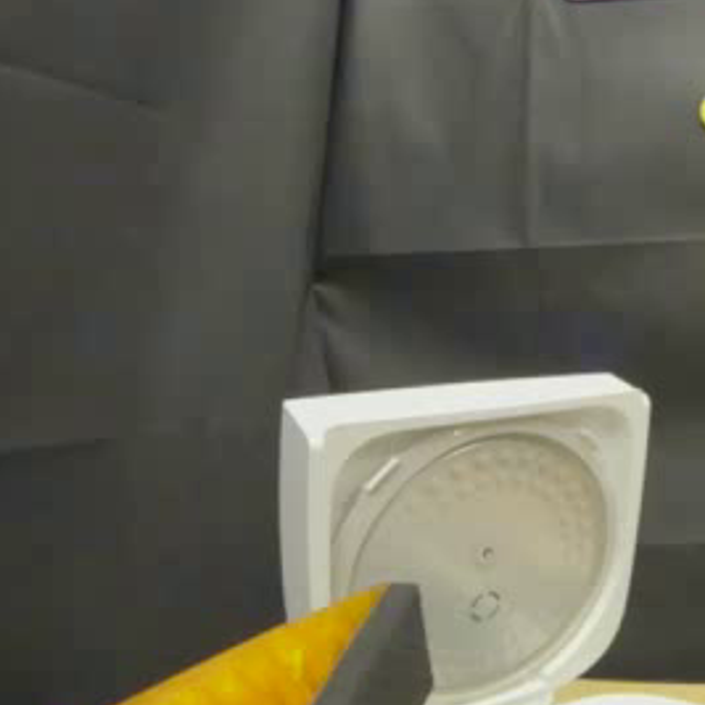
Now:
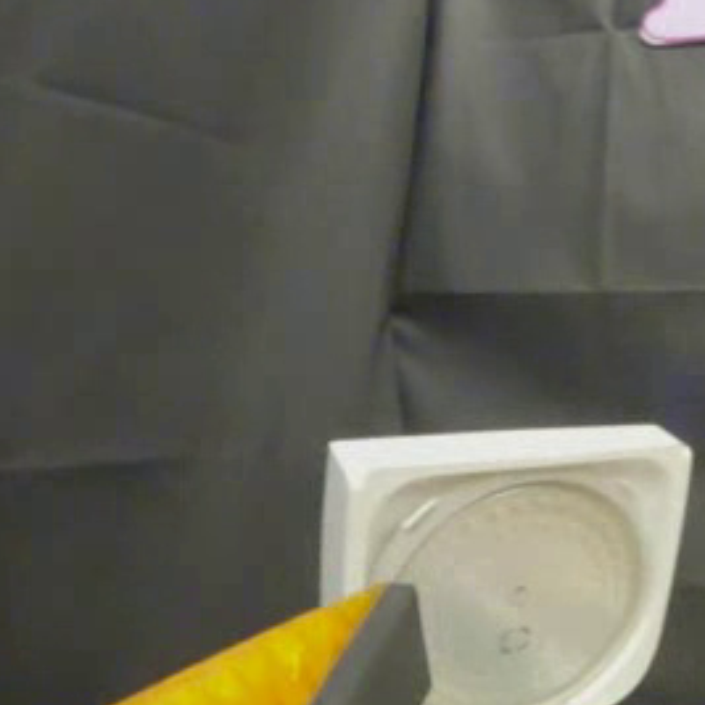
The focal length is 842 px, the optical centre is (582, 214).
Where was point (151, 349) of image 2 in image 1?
[74, 323]
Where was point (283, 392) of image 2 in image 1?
[207, 363]
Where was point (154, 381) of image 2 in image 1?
[79, 357]
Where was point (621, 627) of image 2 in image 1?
[589, 586]
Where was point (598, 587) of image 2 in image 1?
[563, 546]
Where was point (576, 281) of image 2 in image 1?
[502, 239]
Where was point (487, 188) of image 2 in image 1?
[406, 148]
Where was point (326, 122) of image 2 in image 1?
[241, 85]
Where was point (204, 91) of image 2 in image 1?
[119, 53]
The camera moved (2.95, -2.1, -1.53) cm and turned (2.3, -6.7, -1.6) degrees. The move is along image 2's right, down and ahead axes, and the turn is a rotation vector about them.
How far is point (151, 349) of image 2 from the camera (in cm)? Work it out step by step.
In image 1: (74, 323)
Lens distortion: too large to triangulate
Estimated depth ≈ 82.8 cm
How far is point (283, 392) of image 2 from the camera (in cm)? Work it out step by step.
In image 1: (207, 363)
Lens distortion: too large to triangulate
Estimated depth ≈ 100.7 cm
